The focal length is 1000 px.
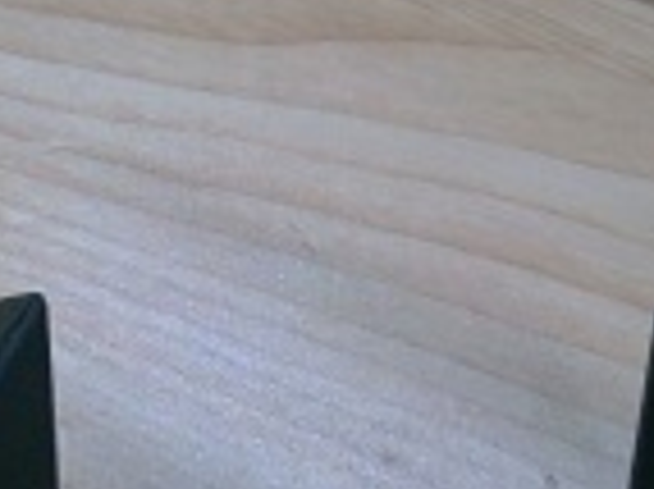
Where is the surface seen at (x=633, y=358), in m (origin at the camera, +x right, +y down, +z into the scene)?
(0.041, 0.016, 0.136)

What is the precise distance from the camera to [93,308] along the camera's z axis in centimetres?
13.7

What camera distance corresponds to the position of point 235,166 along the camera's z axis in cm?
15.3

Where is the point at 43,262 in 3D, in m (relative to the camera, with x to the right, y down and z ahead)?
(-0.041, 0.003, 0.142)

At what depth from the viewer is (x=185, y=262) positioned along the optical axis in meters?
0.142

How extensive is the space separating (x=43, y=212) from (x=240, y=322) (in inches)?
1.40

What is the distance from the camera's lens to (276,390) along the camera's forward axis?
0.131 meters

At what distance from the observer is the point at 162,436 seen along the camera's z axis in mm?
126

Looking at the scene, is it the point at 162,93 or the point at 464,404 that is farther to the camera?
the point at 162,93

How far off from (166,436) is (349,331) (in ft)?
0.095

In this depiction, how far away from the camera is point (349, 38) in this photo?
17.1cm

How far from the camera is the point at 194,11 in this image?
17.4 cm

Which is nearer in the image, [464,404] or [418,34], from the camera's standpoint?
[464,404]

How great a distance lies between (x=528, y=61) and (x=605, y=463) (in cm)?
7.2

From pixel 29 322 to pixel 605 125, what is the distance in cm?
10.2

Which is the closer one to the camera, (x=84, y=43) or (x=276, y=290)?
(x=276, y=290)

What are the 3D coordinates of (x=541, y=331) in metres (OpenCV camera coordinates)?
(0.029, 0.012, 0.138)

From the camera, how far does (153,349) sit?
13.4 cm

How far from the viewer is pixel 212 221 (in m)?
0.147

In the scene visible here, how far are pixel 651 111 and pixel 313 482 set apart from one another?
83 mm
